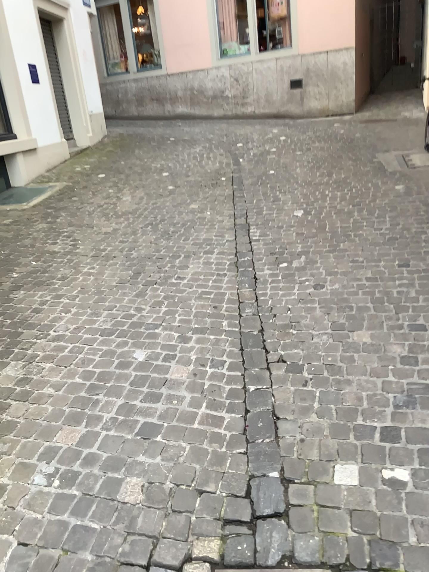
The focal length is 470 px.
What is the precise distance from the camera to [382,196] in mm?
4664

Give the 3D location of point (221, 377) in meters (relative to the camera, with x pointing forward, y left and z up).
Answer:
(2.42, -0.04, -0.50)

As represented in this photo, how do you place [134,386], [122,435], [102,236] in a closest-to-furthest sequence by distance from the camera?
[122,435]
[134,386]
[102,236]

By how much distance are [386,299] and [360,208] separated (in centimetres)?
181

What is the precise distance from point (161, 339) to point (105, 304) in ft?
2.11

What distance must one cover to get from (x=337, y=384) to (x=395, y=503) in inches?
26.5

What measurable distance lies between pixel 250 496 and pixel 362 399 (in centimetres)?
69

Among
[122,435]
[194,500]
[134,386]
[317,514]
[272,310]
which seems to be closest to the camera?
[317,514]

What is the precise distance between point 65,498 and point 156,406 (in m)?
0.58

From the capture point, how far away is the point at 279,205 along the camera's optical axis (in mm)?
4867

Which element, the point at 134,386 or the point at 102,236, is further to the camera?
the point at 102,236

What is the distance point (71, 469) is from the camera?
1939 mm

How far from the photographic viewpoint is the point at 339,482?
1.76 metres

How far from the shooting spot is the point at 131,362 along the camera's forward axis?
259cm

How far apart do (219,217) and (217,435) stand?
3.01 meters

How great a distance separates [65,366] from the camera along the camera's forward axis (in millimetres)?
2586

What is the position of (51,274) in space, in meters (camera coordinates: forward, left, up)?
(3.73, 1.28, 0.04)

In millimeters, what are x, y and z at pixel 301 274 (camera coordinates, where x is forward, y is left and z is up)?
(3385, -630, 35)

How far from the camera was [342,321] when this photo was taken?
275 centimetres

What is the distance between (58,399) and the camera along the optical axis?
2.33 meters

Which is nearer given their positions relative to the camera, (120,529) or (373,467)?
(120,529)

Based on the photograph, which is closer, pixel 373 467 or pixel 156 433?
pixel 373 467

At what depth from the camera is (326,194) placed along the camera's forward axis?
4.98 meters
